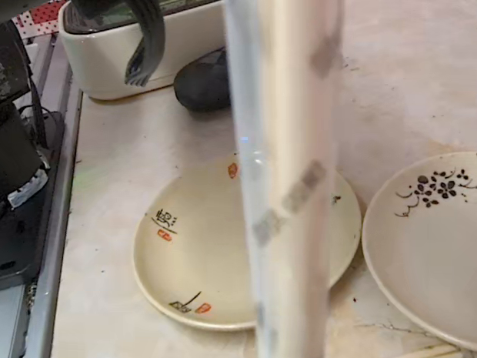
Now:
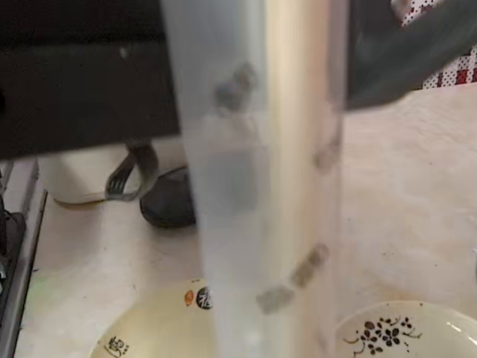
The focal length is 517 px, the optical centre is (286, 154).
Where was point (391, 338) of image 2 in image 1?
[446, 190]
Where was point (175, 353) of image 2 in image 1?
[223, 221]
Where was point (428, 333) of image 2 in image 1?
out of view
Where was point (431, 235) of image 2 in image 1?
out of view
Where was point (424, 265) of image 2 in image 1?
out of view
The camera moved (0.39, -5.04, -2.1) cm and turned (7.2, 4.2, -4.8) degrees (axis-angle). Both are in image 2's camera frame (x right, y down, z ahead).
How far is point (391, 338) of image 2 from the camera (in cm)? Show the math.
Match in image 1: (446, 190)
Lens distortion: small, but non-square pixels can throw off triangulation
Depth by eye ~ 38.7 cm
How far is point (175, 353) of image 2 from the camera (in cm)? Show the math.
Match in image 1: (223, 221)
Lens distortion: small, but non-square pixels can throw off triangulation
Depth by eye ~ 37.7 cm
